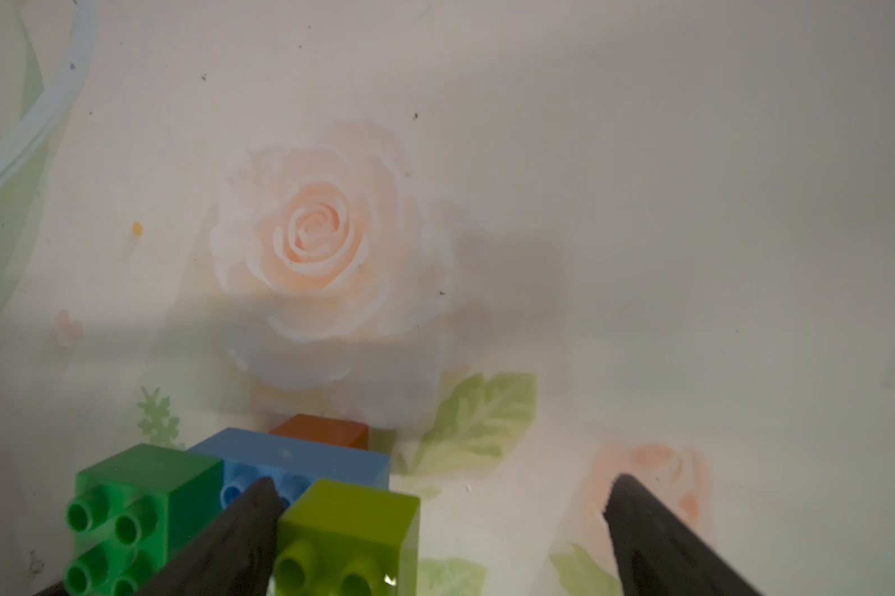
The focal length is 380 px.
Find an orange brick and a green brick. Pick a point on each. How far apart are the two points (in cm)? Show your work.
Orange brick: pixel (316, 429), depth ≈ 14.7 cm
Green brick: pixel (350, 529), depth ≈ 8.2 cm
Offset in the image plane ≈ 3.0 cm
Depth offset = 14.7 - 8.2 = 6.5 cm
Straight-line distance = sqrt(offset in the image plane^2 + depth offset^2) = sqrt(3.0^2 + 6.5^2) = 7.2 cm
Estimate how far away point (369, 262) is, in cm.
14.8
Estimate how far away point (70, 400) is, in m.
0.181
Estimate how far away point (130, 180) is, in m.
0.170
